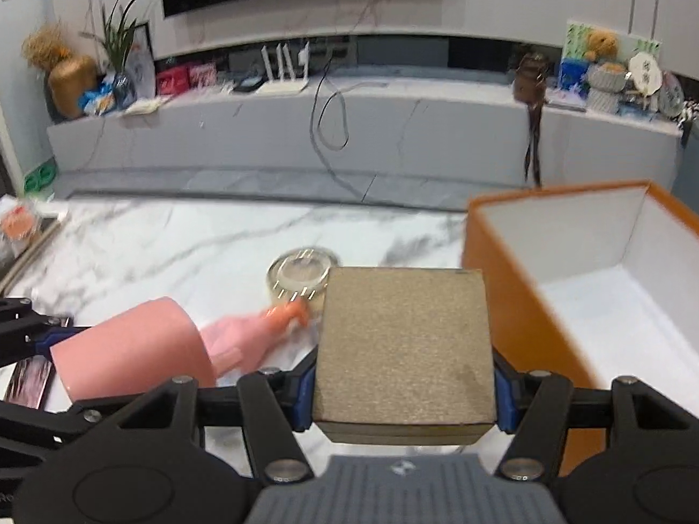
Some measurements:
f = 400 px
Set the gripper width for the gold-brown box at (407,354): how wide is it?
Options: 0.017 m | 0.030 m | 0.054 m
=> 0.054 m
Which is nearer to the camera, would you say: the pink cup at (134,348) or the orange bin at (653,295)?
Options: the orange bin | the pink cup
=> the pink cup
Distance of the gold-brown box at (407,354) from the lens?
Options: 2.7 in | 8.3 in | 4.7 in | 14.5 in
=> 4.7 in
